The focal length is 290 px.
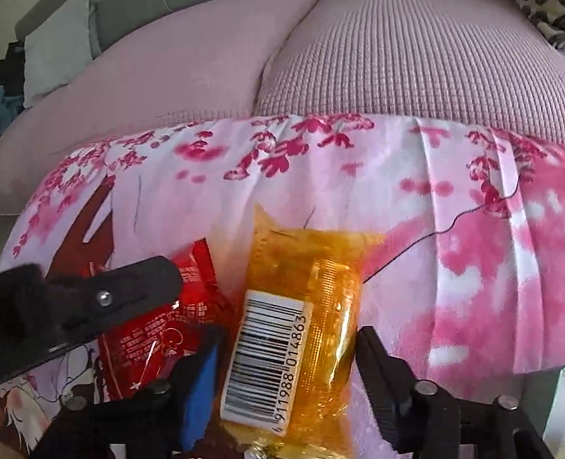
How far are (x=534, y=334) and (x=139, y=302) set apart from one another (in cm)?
17.5

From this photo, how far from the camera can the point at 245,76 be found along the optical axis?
323mm

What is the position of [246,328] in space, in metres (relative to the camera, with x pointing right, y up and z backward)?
(-0.012, -0.033, -0.094)

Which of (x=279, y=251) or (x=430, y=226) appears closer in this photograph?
(x=279, y=251)

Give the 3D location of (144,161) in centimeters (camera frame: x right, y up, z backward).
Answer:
(-11.9, 6.1, -22.9)

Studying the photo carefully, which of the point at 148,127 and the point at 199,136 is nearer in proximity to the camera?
the point at 199,136

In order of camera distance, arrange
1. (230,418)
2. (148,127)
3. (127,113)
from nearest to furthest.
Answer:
(230,418), (148,127), (127,113)

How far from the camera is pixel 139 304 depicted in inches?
3.62

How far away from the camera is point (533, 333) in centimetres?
9.5

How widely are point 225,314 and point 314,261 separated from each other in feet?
0.161

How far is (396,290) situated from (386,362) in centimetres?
5.2

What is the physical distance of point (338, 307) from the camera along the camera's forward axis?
0.096m

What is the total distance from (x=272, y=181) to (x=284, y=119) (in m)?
0.069

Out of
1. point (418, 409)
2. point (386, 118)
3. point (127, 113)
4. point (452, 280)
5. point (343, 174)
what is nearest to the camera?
point (418, 409)

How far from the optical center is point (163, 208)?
19.0 cm

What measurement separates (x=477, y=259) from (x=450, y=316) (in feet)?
0.111

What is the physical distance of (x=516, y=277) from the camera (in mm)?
111

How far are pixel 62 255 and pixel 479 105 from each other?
0.365 metres

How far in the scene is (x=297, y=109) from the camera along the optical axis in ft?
0.819

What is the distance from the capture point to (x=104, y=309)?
0.078m

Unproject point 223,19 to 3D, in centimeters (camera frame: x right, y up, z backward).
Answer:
(-11.4, 40.5, -44.4)

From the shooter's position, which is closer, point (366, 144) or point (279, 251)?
point (279, 251)

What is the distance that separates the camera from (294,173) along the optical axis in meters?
0.178
